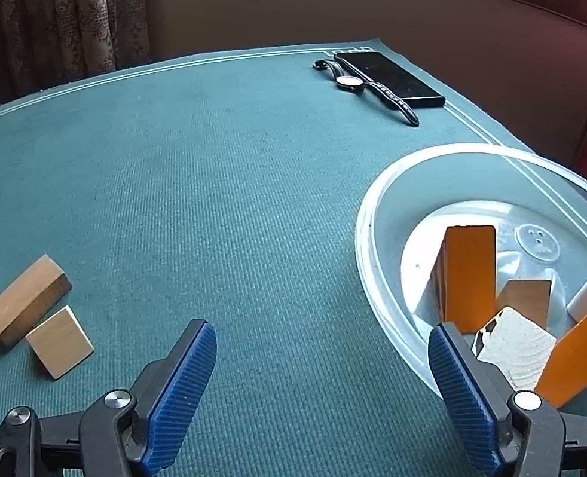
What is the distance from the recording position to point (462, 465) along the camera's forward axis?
0.419 ft

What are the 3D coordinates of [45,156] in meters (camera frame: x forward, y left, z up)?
(0.299, 0.249, 0.079)

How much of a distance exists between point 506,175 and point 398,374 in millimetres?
182

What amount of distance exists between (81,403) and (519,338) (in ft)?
0.665

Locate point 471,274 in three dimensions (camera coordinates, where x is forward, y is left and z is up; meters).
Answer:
(0.173, -0.091, -0.019)

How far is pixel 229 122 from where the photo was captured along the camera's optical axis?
33.0 cm

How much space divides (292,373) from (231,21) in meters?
0.771

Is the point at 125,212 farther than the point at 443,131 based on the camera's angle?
No

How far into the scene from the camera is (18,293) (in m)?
0.172

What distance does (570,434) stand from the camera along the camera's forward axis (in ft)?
0.192

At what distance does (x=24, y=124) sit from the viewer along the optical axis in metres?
0.352

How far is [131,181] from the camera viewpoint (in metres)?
0.268

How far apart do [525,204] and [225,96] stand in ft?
1.025

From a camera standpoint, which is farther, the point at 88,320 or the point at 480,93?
the point at 480,93

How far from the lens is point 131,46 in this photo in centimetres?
75.0

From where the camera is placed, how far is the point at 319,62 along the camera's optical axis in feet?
1.413

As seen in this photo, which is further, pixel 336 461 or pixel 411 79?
pixel 411 79

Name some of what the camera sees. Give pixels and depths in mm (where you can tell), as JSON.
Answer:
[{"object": "green table cloth", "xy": [200, 181], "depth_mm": 267}, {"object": "black phone", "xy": [388, 78]}, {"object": "clear plastic bowl", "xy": [379, 205]}, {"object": "pale wood block", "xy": [520, 345], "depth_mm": 127}, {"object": "brown block", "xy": [27, 297], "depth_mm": 171}, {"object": "tan block", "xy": [60, 348], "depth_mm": 157}]
